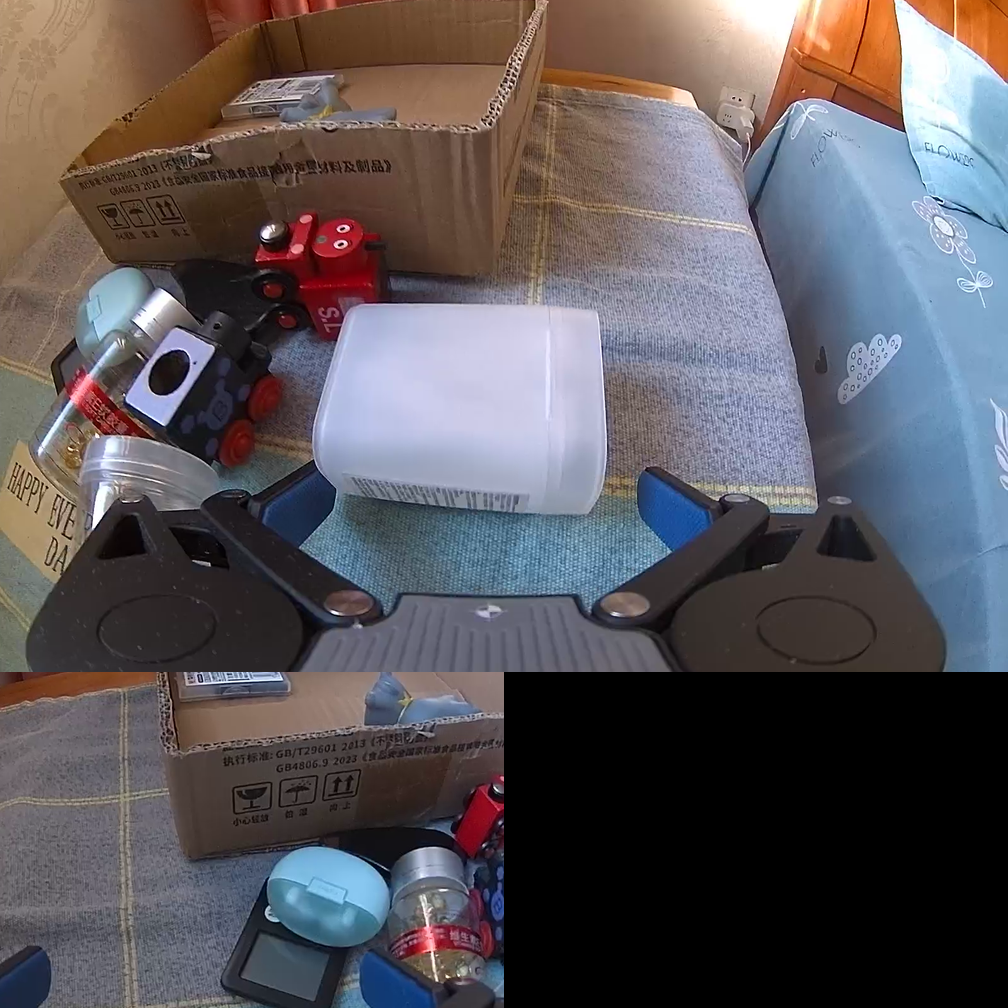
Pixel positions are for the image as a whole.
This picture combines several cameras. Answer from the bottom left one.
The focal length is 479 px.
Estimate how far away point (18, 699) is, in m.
0.42
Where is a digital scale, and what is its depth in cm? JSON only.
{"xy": [284, 972], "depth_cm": 21.2}
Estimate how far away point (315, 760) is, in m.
0.23
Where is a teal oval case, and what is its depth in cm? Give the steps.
Pixel: (327, 904)
Opposite edges: (270, 872), (385, 920)
Size in pixels = √((385 − 270)² + (920 − 872)²) = 125 px
True size ≈ 5.9 cm
Depth = focal length × true size / size in pixels = 479 × 5.9 / 125 = 22.6 cm
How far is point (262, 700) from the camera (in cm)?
35.4
